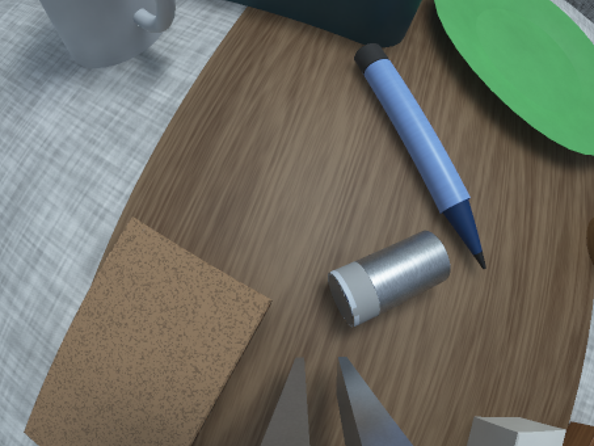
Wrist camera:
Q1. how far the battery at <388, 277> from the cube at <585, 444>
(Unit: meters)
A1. About 0.164 meters

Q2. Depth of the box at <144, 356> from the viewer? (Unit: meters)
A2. About 0.119 meters

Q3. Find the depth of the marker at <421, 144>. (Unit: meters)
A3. About 0.170 meters

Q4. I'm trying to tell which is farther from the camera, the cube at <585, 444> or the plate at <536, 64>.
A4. The plate

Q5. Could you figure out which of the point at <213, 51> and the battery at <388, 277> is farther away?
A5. The point at <213, 51>

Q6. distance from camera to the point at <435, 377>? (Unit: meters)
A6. About 0.154 meters

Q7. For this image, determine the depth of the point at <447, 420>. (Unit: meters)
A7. About 0.147 meters

